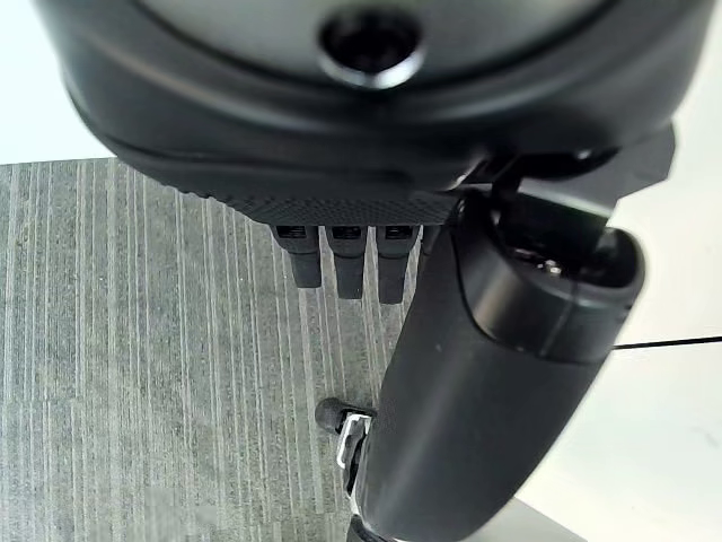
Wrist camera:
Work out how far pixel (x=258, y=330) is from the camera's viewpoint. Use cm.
56.7cm.

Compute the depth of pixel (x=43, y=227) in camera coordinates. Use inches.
21.5in.

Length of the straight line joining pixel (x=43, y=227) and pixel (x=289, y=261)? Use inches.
15.6in.

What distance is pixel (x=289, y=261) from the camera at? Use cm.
58.8cm.

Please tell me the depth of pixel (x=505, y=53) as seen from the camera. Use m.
0.042m.

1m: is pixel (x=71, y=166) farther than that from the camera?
No.

